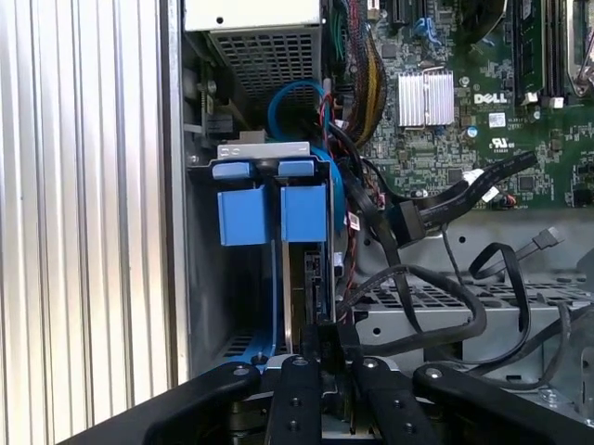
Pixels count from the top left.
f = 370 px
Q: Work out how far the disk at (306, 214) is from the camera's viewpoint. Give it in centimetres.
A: 17.3 cm
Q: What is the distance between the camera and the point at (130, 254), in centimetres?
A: 33.9 cm
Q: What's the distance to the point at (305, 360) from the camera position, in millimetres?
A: 120 mm
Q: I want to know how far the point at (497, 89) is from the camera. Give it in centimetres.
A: 29.7 cm
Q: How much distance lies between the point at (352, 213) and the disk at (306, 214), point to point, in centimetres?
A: 9.8 cm
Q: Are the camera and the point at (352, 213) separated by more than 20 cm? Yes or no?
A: Yes
